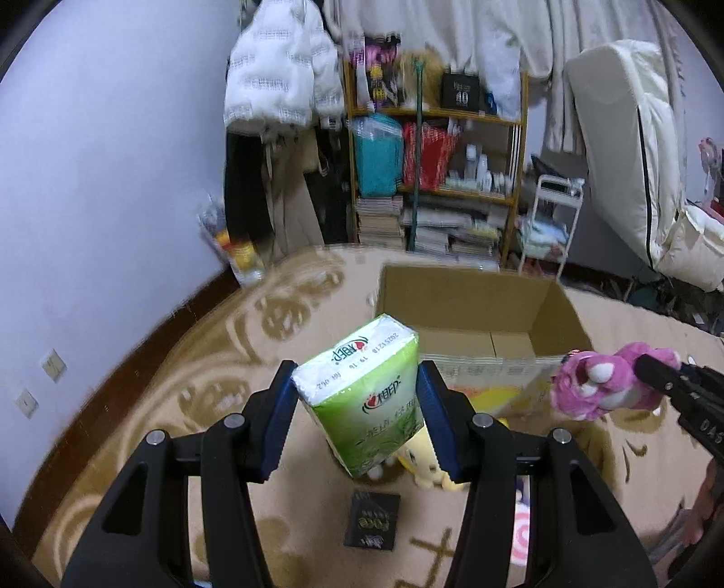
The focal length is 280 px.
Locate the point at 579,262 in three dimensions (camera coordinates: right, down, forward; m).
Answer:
(1.222, -0.181, 1.177)

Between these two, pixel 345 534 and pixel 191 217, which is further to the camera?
pixel 191 217

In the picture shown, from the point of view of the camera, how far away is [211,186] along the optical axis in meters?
1.031

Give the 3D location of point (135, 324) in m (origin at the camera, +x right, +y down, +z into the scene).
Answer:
(-0.887, 0.114, 0.845)

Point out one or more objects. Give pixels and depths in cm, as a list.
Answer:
- green tissue pack [362,398]: 9.7 cm
- open cardboard box [475,316]: 36.8 cm
- small black packet [372,519]: 19.2 cm
- white cart [547,225]: 88.4 cm
- cluttered shelf [434,180]: 100.1 cm
- hanging white jacket [276,77]: 60.9 cm

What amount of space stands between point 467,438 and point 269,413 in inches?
2.37

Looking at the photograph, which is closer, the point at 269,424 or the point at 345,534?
the point at 269,424

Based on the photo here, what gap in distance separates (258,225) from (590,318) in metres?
1.121

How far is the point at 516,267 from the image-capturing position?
41.59 inches

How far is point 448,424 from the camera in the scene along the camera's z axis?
7.5cm

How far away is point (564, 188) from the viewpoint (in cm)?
72.7

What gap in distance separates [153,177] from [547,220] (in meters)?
1.569

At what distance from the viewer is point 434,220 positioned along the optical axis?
3.649 ft

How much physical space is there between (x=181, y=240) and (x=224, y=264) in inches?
11.36

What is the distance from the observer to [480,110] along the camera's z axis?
0.821m

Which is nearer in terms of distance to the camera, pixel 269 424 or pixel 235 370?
pixel 269 424

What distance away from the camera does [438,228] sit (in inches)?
44.82

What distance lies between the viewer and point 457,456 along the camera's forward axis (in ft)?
0.207
